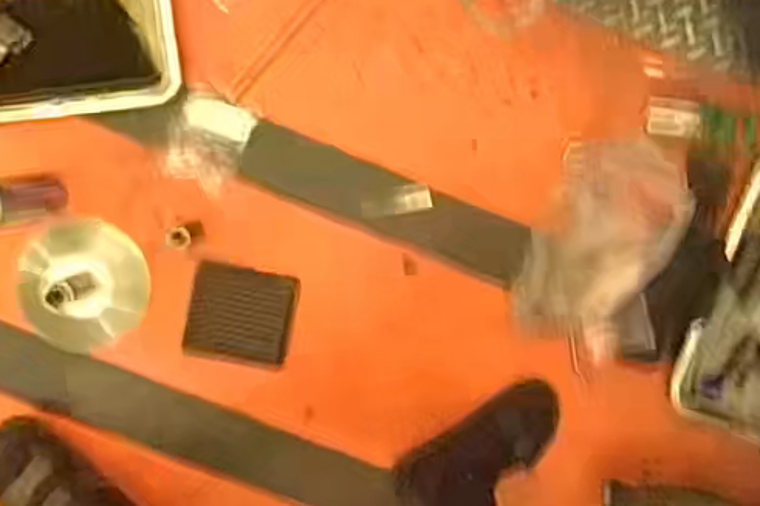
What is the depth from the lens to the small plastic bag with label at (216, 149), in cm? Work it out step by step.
Opposite edges: (234, 103), (201, 188)
Real span parallel to the image plane ~ 12.3 cm
Apparent span = sqrt((234 - 201)**2 + (188 - 103)**2) = 91 px
Focal length ~ 860 px
Depth = focal length * real span / apparent span = 860 * 12.3 / 91 = 116.2 cm
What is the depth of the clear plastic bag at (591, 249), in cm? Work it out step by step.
Opposite edges: (643, 135), (547, 336)
Real span parallel to the image plane ~ 30.2 cm
Apparent span = sqrt((643 - 547)**2 + (336 - 135)**2) = 223 px
Depth = focal length * real span / apparent span = 860 * 30.2 / 223 = 116.5 cm
